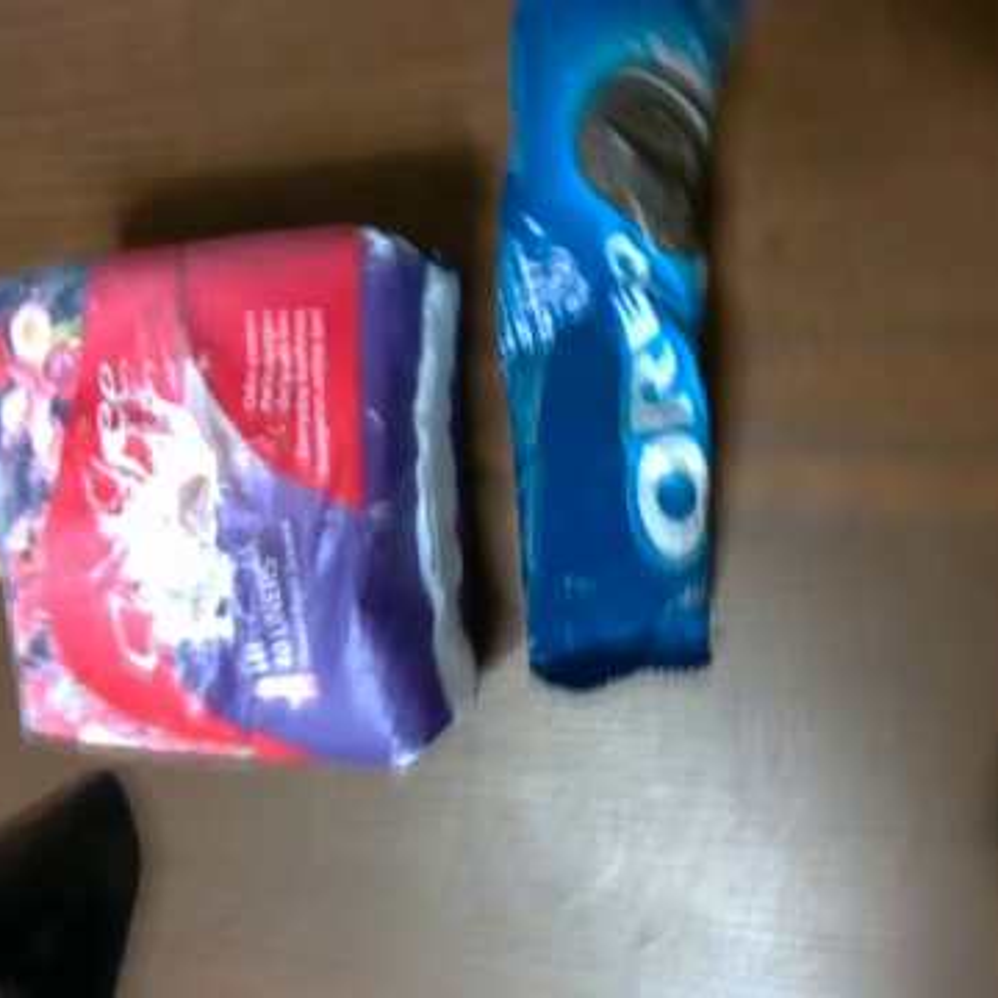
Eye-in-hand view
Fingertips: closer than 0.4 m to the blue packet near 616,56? yes
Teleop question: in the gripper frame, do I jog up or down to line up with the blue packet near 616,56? up
